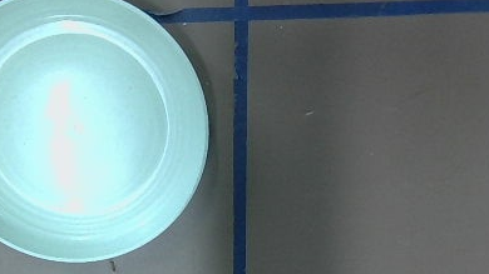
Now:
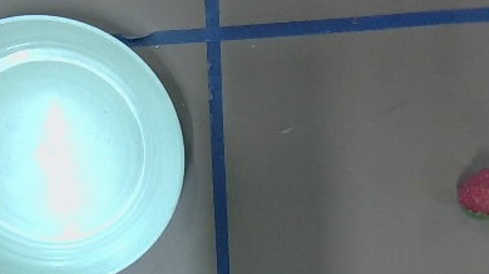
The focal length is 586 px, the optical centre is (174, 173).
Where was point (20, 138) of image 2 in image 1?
[44, 111]
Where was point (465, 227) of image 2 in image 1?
[480, 215]
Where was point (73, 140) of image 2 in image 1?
[97, 115]
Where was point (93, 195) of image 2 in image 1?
[115, 171]
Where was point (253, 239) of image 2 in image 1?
[271, 220]
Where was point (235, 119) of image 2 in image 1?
[259, 100]
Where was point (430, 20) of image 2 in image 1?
[458, 8]
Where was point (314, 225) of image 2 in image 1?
[331, 208]
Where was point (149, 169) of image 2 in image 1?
[172, 147]
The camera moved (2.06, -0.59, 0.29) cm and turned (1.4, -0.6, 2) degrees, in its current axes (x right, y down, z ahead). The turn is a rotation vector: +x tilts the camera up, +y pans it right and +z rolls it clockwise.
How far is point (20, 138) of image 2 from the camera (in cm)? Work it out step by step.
Same point in image 1: (44, 111)
Lens distortion: small
With the camera's turn undone = (44, 111) rotated by (-1.4, 0.6, -2) degrees = (49, 130)
Shift in x = 49 − 20 = 29 px
Pixels from centre = 49 − 174 = -125 px
Depth = (focal length × move right − pixels from centre × move ahead) ÷ shift = (586 × 2.06 − (-125) × 0.29) ÷ 29 = (1207.16 − (-36.25)) ÷ 29 = 1243.41 ÷ 29 = 42.9 cm
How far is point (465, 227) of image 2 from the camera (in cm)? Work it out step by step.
Same point in image 1: (480, 215)
Lens distortion: small
With the camera's turn undone = (480, 215) rotated by (-1.4, 0.6, -2) degrees = (490, 219)
Shift in x = 490 − 465 = 25 px
Pixels from centre = 490 − 174 = 316 px
Depth = (focal length × move right − pixels from centre × move ahead) ÷ shift = (586 × 2.06 − 316 × 0.29) ÷ 25 = (1207.16 − 91.64) ÷ 25 = 1115.52 ÷ 25 = 44.6 cm
